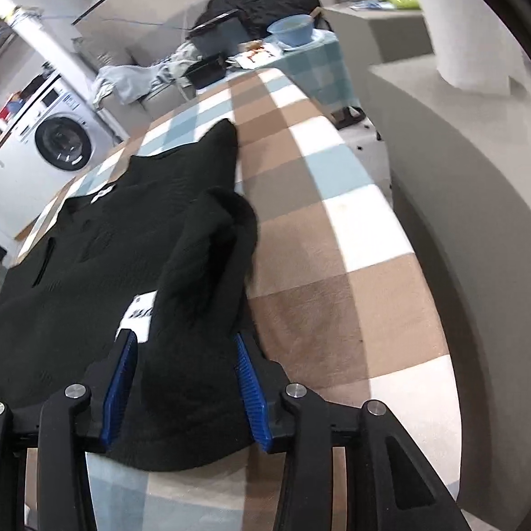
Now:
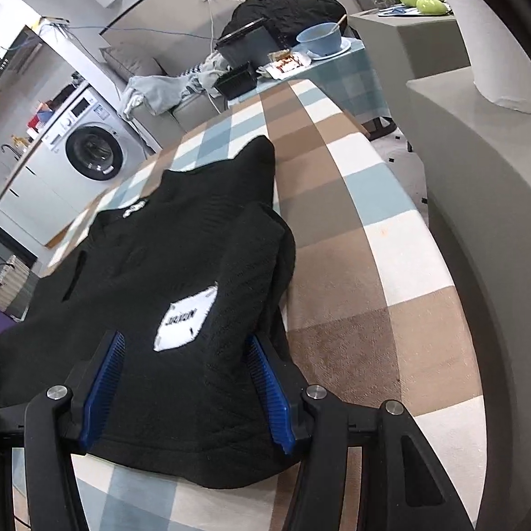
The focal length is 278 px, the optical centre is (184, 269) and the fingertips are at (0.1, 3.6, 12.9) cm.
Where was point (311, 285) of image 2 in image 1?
[272, 256]
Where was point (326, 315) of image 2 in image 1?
[288, 282]
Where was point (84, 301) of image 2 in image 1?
[53, 286]
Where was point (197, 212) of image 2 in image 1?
[160, 193]
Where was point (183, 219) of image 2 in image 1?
[146, 201]
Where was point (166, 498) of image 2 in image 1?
[140, 485]
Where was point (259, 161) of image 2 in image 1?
[223, 144]
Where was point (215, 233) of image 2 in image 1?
[179, 214]
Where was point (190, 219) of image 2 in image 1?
[152, 201]
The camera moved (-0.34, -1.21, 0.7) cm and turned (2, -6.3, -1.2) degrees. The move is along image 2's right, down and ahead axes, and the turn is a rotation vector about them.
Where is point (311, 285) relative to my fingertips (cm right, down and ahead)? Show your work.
In image 1: (272, 256)
Lens distortion: too large to triangulate
Depth: about 16.9 cm
Right of the camera: about 8.3 cm
Down from the camera: about 1.1 cm
Offset = (right, down, depth) - fingertips = (8.3, 1.1, 16.9) - (0.1, 3.6, 12.9) = (8.2, -2.5, 4.0) cm
Between the fingers? no
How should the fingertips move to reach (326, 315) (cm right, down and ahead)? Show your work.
In image 1: (288, 282)
Lens distortion: too large to triangulate
Depth: about 15.0 cm
Right of the camera: about 8.5 cm
Down from the camera: about 2.8 cm
Offset = (right, down, depth) - fingertips = (8.5, 2.8, 15.0) - (0.1, 3.6, 12.9) = (8.4, -0.8, 2.1) cm
Between the fingers? no
